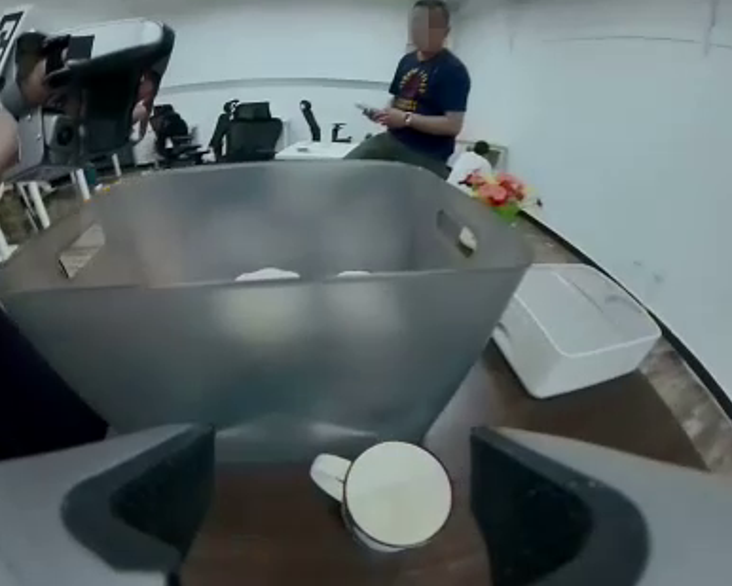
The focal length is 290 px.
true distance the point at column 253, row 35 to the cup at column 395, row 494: 585.3cm
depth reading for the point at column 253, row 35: 351.3cm
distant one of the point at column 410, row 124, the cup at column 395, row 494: the point at column 410, row 124
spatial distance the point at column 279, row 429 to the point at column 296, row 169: 28.2cm
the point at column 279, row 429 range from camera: 22.2cm
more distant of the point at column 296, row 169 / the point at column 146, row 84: the point at column 296, row 169
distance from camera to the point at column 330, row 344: 16.8cm
